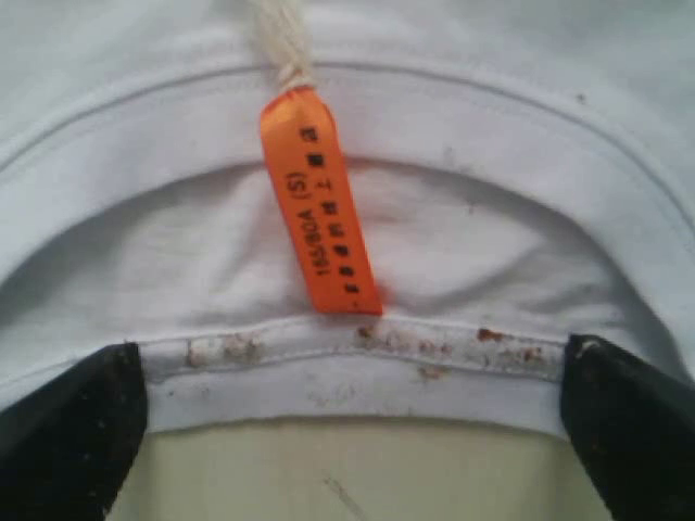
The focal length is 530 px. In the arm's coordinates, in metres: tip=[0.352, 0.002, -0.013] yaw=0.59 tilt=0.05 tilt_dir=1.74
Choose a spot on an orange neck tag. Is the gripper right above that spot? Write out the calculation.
Orange neck tag: pixel (319, 200)
Spot straight below the gripper: (352, 375)
Gap right in the picture ≈ -0.006 m
Gap up in the picture ≈ 0.045 m
Picture right, in the arm's axes = (cos(yaw), sin(yaw)) = (cos(0.59), sin(0.59)) = (0.831, 0.556)
Picture up, in the arm's axes = (-sin(yaw), cos(yaw)) = (-0.556, 0.831)
Move = gap right × picture right + gap up × picture up = -0.006 × (0.831, 0.556) + 0.045 × (-0.556, 0.831) = (-0.030, 0.034) m
Target = tip + move = (0.352, 0.002) + (-0.030, 0.034) = (0.322, 0.036) m
Distance to move = √((-0.030)² + 0.034²) = 0.045 m
Lined up (within 0.02 m)? 0.045 ≥ 0.02, so no
